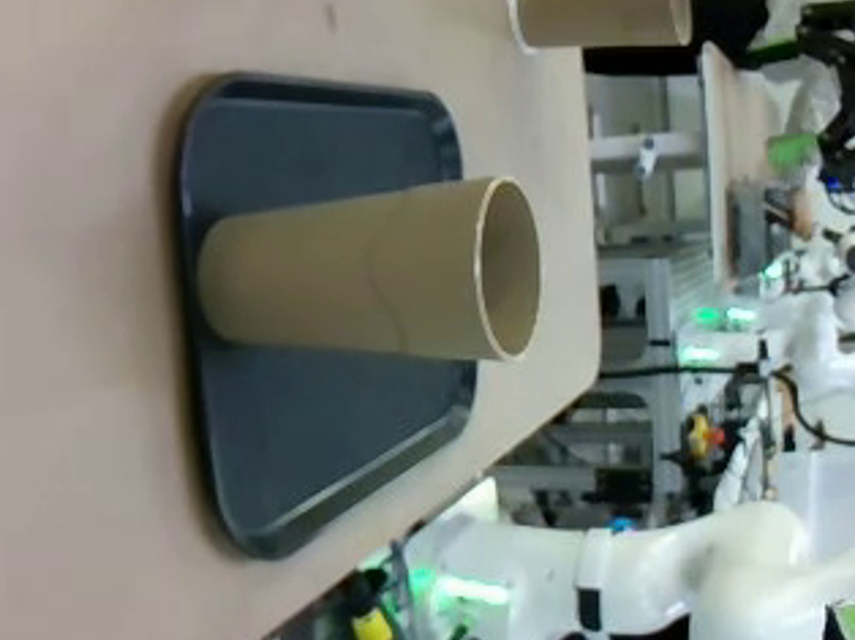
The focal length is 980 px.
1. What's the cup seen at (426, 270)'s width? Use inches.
Width-wise, the cup seen at (426, 270) comes in at 2.8 in.
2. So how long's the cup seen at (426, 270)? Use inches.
The actual length of the cup seen at (426, 270) is close to 6.8 in.
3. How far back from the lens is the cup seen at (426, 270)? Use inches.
From where the picture was taken, the cup seen at (426, 270) is about 16.6 in away.
